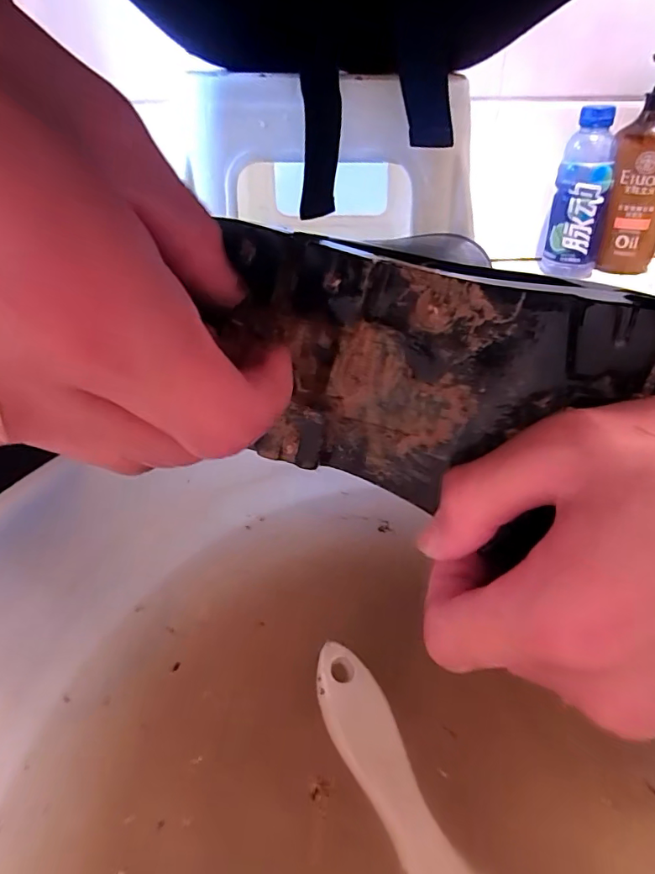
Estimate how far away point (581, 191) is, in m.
0.631
